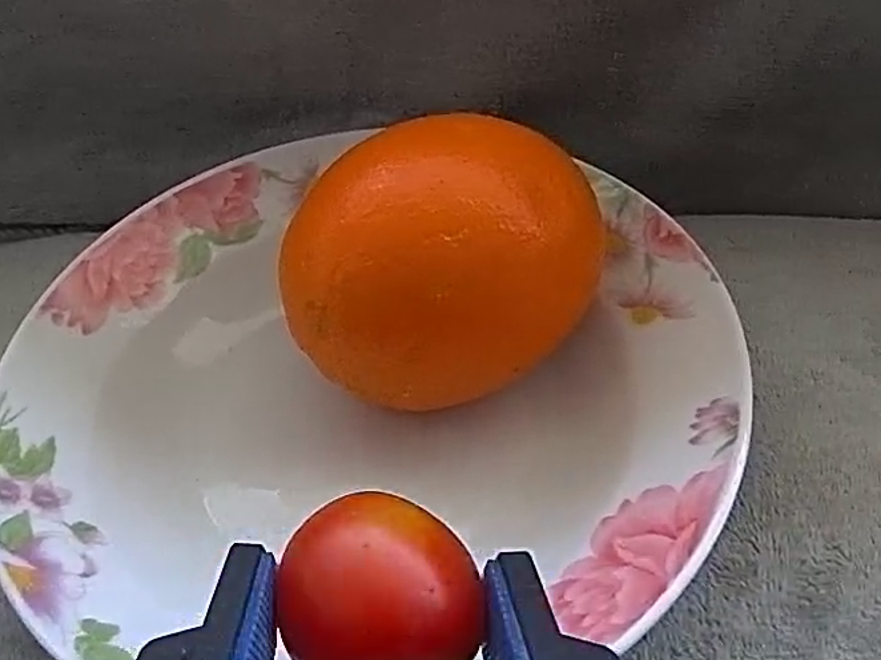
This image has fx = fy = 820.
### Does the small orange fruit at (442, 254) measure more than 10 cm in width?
nope

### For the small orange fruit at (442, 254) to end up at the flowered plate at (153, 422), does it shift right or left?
left

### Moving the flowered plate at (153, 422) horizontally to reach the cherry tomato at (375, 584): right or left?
right

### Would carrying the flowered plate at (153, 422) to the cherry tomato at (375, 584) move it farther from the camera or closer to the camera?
closer

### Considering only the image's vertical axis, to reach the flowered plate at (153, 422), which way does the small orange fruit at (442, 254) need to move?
down

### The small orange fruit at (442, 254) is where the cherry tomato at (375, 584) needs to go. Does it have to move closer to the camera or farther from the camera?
farther

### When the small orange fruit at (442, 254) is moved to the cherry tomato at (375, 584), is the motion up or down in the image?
down

